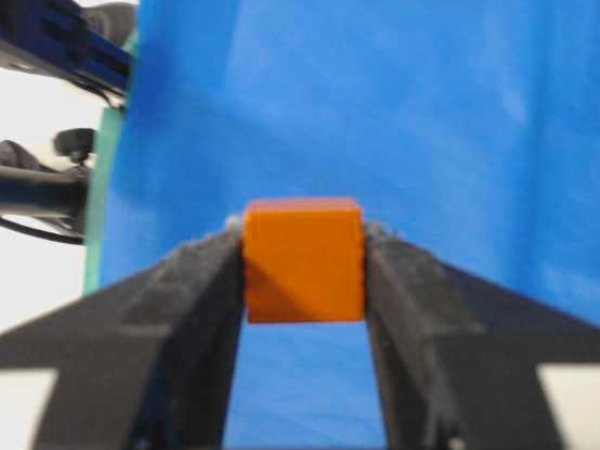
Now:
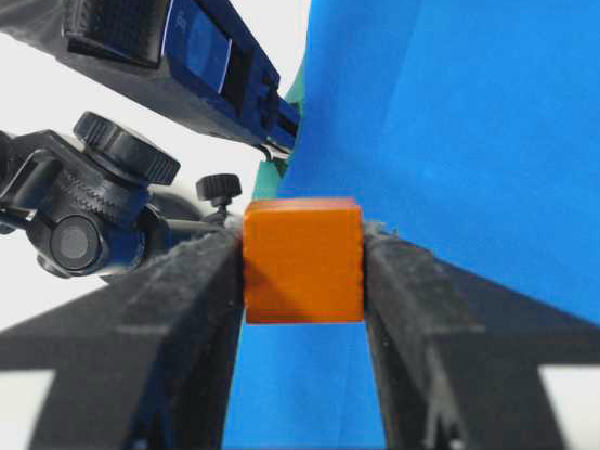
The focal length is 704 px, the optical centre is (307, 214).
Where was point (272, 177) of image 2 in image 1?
[116, 124]
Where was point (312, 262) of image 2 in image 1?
moved
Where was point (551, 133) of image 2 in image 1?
[388, 60]
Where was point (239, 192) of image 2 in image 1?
[96, 145]
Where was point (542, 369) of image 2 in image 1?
on the gripper
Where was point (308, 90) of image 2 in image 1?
[144, 31]
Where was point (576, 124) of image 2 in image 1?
[410, 49]
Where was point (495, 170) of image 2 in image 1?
[337, 101]
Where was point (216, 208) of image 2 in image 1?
[75, 163]
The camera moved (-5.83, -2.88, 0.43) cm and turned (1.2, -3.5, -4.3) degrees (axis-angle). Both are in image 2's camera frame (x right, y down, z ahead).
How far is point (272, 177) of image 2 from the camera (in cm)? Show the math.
Match in image 1: (116, 124)
Lens distortion: small
With the camera's turn undone = (116, 124) rotated by (-1.2, 3.5, 4.3) degrees = (168, 128)
Shift in x = 168 - 272 = -104 px
Pixels from centre = 168 - 307 = -139 px
Depth = (focal length · move right - pixels from centre · move ahead) / shift = (704 · (-5.83) - (-139) · 0.43) / (-104) = (-4104.32 - (-59.77)) / (-104) = -4044.55 / (-104) = 38.9 cm
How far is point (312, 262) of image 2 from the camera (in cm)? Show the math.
Match in image 1: it moved, so can't triangulate
Depth by eye ≈ 13.3 cm
